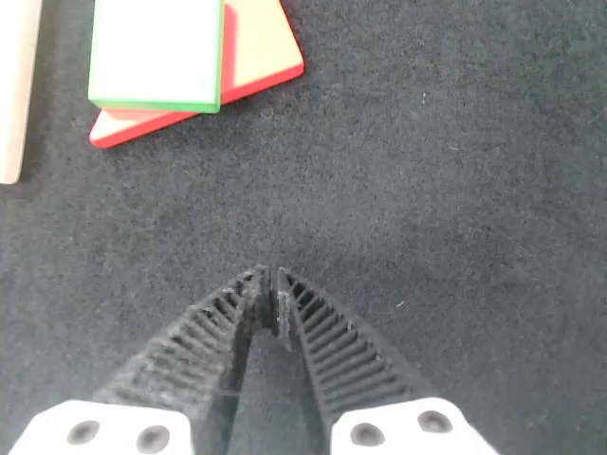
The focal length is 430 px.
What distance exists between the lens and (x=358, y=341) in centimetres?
9.6

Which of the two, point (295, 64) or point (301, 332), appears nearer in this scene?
point (301, 332)

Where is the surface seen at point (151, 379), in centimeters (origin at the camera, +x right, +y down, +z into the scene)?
(-3.2, 3.0, 8.5)

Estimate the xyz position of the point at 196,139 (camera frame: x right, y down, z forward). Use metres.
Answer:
(-0.036, -0.028, 0.135)

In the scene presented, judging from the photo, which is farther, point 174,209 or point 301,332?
point 174,209

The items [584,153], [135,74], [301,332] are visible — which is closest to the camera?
[301,332]

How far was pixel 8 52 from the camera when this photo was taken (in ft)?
0.425

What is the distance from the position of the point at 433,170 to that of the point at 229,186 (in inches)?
2.59

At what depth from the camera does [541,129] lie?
14.2 cm

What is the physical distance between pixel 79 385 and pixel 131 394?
0.060 m

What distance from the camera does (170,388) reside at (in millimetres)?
83

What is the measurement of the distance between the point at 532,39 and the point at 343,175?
0.260 feet

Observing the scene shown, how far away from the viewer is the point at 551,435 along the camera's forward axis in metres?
0.136

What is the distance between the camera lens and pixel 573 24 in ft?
0.469

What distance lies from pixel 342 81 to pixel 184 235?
0.071m

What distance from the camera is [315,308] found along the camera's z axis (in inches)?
4.35

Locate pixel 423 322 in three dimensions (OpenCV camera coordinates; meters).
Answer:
(0.035, 0.030, 0.136)

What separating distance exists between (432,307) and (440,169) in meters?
0.045

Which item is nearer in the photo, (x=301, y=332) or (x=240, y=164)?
(x=301, y=332)

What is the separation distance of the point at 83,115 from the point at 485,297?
138 mm

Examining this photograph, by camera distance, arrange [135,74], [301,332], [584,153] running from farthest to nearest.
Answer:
[584,153] > [135,74] > [301,332]

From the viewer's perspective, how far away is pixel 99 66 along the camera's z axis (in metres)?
0.120

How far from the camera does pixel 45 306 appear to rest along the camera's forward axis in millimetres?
128
